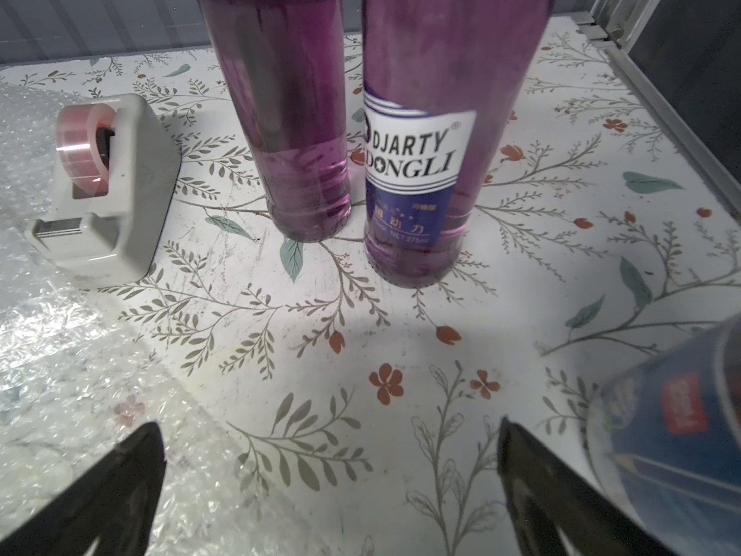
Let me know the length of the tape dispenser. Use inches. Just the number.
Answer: 4.7
